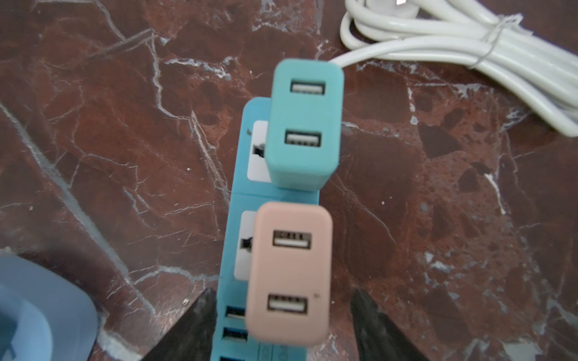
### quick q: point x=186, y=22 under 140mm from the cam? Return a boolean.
false

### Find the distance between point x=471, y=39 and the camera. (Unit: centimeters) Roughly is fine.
13cm

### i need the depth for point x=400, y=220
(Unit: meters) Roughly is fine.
0.14m

